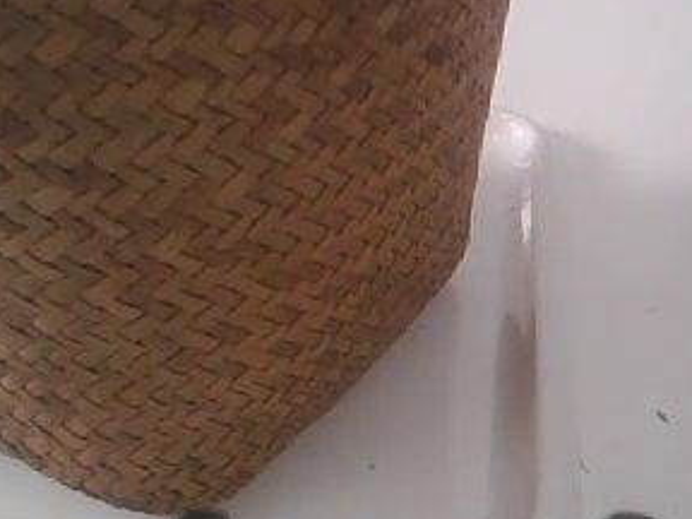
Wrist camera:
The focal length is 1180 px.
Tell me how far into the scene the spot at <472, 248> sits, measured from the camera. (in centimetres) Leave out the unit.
45.1
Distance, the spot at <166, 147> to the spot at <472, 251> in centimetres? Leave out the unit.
23.0
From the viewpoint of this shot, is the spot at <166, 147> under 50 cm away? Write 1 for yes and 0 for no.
1
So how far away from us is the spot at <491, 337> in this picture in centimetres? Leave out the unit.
40.5
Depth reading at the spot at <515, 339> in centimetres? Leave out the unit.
40.4
